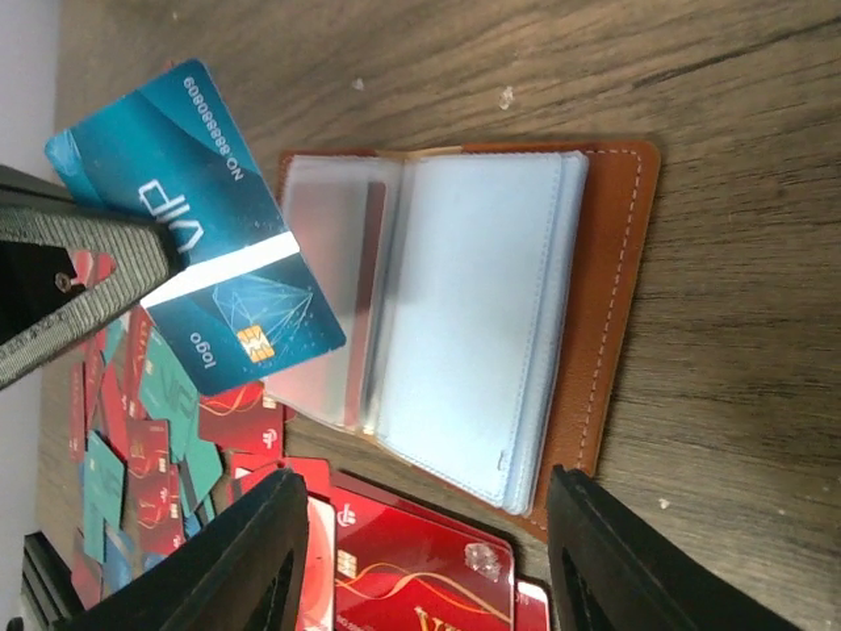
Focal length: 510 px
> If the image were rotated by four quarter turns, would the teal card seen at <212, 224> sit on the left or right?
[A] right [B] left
[B] left
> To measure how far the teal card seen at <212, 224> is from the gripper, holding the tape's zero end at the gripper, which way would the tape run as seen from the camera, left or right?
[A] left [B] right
[A] left
